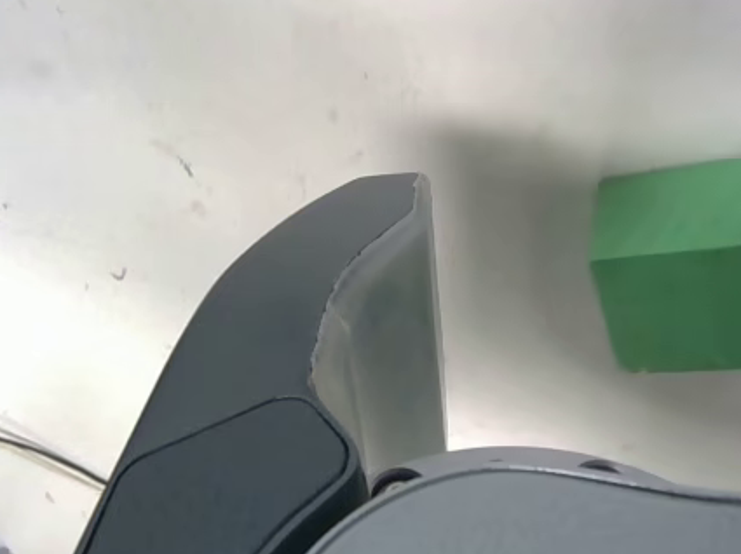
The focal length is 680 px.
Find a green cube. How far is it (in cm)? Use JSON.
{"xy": [684, 265], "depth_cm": 16.1}
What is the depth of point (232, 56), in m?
0.204
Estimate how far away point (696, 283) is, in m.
0.163
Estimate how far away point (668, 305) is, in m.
0.168
